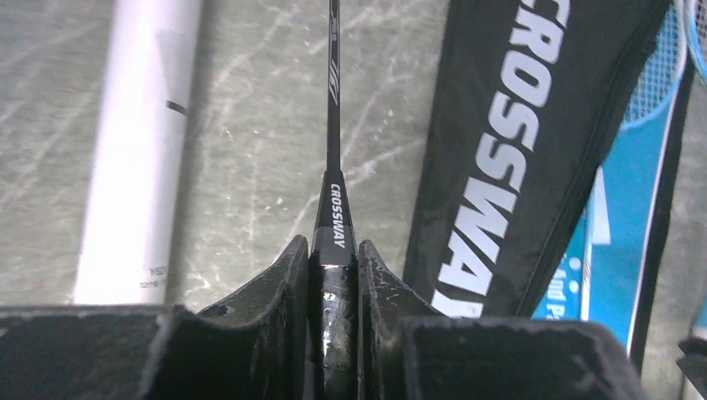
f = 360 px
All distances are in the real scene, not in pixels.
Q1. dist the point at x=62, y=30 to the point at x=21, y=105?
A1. ~8.0 centimeters

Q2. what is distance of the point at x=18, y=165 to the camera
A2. ~32.7 centimeters

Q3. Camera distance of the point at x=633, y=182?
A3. ~38.8 centimeters

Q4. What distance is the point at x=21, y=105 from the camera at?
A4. ~33.0 centimeters

